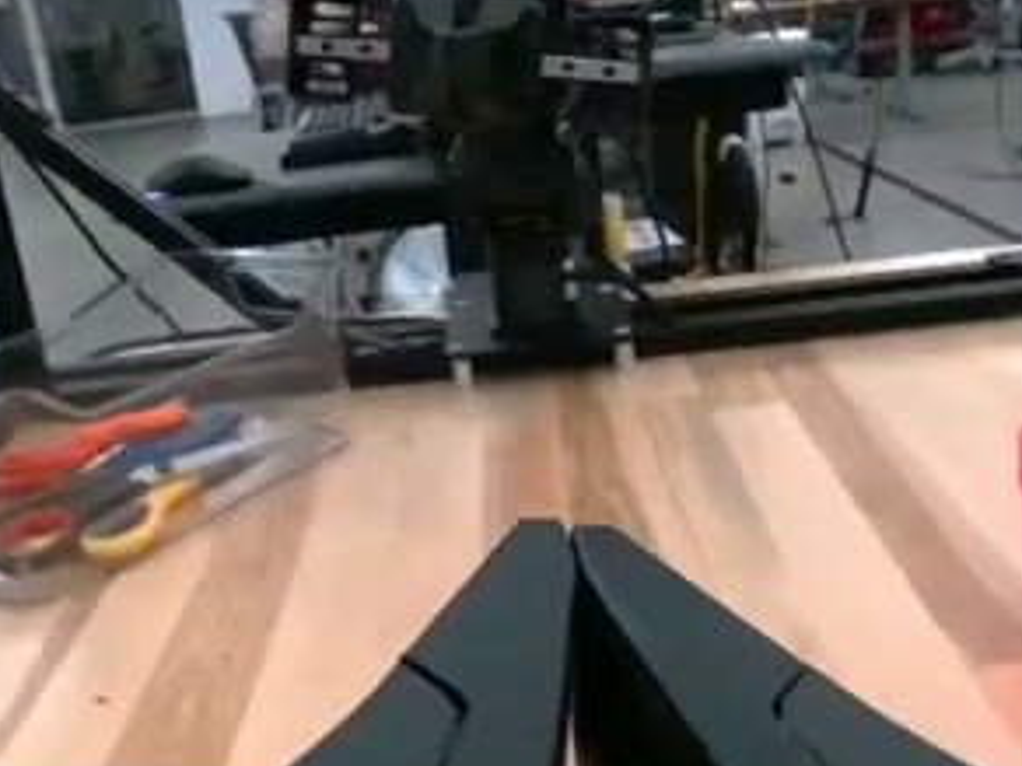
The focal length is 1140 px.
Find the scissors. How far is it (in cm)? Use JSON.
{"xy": [106, 522], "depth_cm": 58.3}
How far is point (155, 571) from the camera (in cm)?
55.7
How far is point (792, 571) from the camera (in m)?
0.483
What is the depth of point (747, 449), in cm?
60.9
